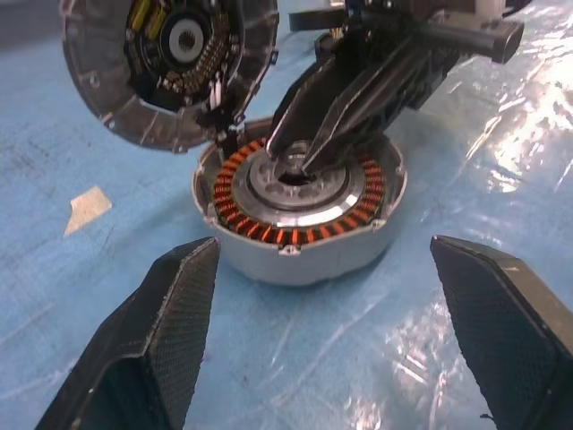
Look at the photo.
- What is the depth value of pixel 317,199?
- About 15.0 centimetres.
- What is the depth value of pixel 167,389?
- About 6.5 centimetres.
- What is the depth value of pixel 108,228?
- About 18.9 centimetres.
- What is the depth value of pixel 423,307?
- About 15.0 centimetres.
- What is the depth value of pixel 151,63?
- About 13.6 centimetres.
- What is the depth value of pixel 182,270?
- About 7.5 centimetres.
